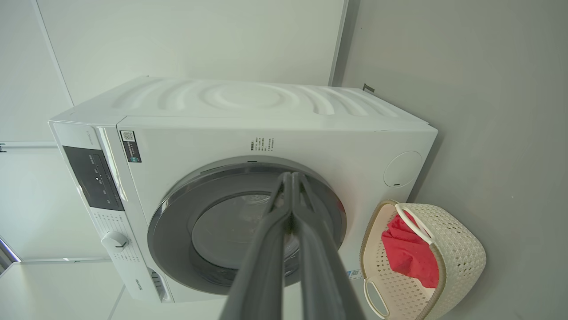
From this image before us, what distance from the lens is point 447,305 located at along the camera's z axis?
367mm

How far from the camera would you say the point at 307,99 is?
20.64 inches

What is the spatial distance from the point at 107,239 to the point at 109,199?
0.11 meters

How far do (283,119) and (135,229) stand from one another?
395 mm

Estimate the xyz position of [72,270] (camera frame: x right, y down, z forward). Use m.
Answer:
(-1.114, 0.594, 1.117)

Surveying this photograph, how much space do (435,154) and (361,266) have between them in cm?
34.2

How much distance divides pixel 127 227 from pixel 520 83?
0.77m

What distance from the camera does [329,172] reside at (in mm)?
470

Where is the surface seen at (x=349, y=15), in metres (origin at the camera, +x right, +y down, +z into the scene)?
(0.257, -0.546, 0.826)

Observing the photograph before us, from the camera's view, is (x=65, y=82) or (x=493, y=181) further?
(x=65, y=82)

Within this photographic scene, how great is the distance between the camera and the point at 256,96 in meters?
0.51

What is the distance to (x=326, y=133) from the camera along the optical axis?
1.358ft

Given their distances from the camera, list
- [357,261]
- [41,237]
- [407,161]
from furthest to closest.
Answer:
[41,237]
[357,261]
[407,161]

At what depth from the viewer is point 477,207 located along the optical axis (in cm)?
42.5

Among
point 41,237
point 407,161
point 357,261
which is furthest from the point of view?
point 41,237

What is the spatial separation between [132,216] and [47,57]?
75.8cm

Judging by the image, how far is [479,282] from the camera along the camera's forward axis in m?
0.41

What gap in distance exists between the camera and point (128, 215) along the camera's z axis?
0.45 m

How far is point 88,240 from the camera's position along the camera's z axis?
116.0cm

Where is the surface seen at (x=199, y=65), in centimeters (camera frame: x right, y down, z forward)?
(-31.8, -35.9, 84.3)

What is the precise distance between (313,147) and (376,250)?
1.216ft

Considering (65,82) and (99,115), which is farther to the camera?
(65,82)
